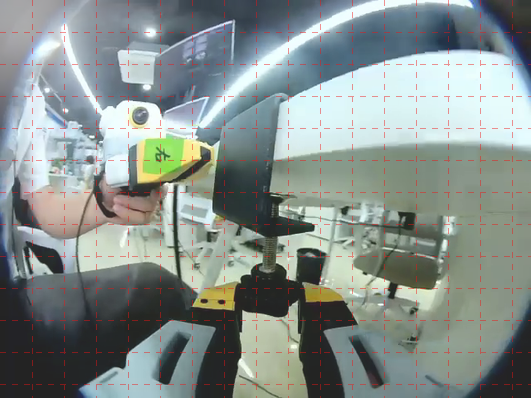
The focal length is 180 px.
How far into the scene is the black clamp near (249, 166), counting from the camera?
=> 6.8 cm.
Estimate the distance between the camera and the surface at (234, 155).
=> 7.9 cm.
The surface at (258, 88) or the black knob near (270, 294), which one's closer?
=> The black knob near (270, 294).
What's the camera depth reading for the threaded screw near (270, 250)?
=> 9.4 cm.
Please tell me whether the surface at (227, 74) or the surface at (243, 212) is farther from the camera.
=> The surface at (227, 74).
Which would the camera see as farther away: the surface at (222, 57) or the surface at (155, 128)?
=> The surface at (222, 57).
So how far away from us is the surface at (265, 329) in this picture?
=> 75.0 cm.
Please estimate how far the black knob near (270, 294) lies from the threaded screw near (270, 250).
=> 2.6 cm.
